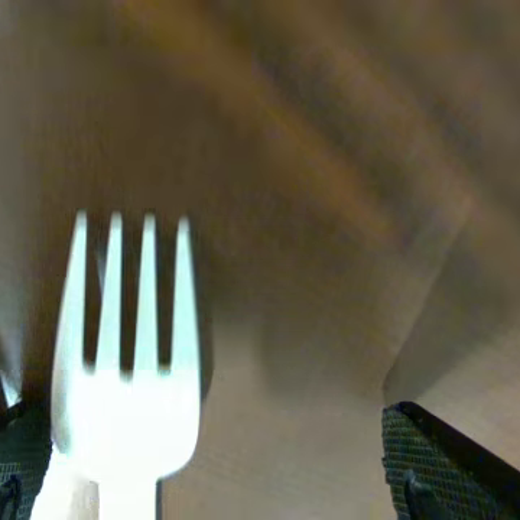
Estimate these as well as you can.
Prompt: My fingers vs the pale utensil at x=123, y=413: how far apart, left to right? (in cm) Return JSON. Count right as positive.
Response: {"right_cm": -1.5}

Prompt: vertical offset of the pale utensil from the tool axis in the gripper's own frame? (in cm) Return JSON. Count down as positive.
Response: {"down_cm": -0.7}

